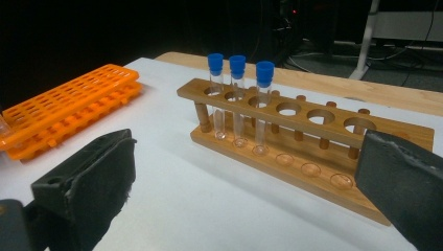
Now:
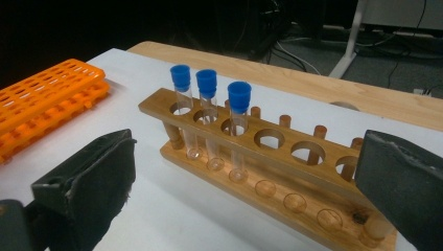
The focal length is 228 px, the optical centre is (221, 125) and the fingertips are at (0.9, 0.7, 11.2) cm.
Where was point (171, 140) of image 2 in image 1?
[201, 124]
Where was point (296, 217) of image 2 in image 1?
[312, 179]
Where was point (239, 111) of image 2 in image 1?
[264, 84]
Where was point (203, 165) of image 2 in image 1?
[229, 144]
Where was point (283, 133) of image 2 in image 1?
[300, 104]
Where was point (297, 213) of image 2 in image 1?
[312, 177]
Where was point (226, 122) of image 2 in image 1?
[252, 100]
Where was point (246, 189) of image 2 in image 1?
[267, 161]
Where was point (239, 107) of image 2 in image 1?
[264, 81]
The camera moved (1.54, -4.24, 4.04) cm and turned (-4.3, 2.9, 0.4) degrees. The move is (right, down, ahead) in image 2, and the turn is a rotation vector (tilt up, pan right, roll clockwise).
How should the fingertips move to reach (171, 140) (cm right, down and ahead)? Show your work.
Match in image 1: (201, 124)
Lens distortion: small
Corrected for the turn = (201, 124) rotated by (4.3, -2.9, -0.4) degrees = (189, 107)
Shift in y = 107 - 140 = -33 px
Pixels from centre = 107 - 125 = -18 px
Depth = (focal length · move down - pixels from centre · move ahead) / shift = (228 · (-4.24) - (-18) · 4.04) / (-33) = (-966.72 - (-72.72)) / (-33) = -894 / (-33) = 27.1 cm
Right of the camera = (x - centre x) · depth / focal length = (171 - 221) · 27.1 / 228 = -5.9 cm
Down from the camera = (y - centre y) · depth / focal length = (140 - 125) · 27.1 / 228 = 1.8 cm
From the fingertips = (right, down, depth) - fingertips = (-5.9, 1.8, 27.1) - (0.9, 0.7, 11.2) = (-6.8, 1.1, 15.9) cm
Would closing now pinch that exact spot? no
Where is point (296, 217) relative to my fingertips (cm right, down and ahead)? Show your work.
Match in image 1: (312, 179)
Lens distortion: small
Corrected for the turn = (312, 179) rotated by (4.3, -2.9, -0.4) degrees = (298, 160)
Shift in y = 160 - 217 = -57 px
Pixels from centre = 160 - 125 = 35 px
Depth = (focal length · move down - pixels from centre · move ahead) / shift = (228 · (-4.24) - 35 · 4.04) / (-57) = (-966.72 - 141.4) / (-57) = -1108.12 / (-57) = 19.4 cm
Right of the camera = (x - centre x) · depth / focal length = (296 - 221) · 19.4 / 228 = 6.4 cm
Down from the camera = (y - centre y) · depth / focal length = (217 - 125) · 19.4 / 228 = 7.8 cm
From the fingertips = (right, down, depth) - fingertips = (6.4, 7.8, 19.4) - (0.9, 0.7, 11.2) = (5.5, 7.1, 8.2) cm
Would closing now pinch that exact spot? no
